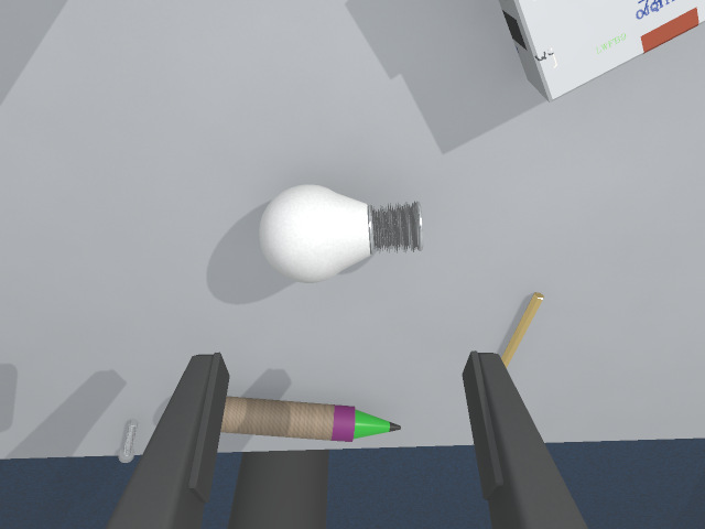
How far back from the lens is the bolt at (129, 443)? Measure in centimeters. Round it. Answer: 25cm
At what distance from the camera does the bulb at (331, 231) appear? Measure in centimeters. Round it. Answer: 15cm
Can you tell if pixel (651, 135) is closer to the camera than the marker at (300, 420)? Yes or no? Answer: yes
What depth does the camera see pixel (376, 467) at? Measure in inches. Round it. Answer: 72in
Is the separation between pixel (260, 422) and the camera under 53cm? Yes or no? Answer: yes
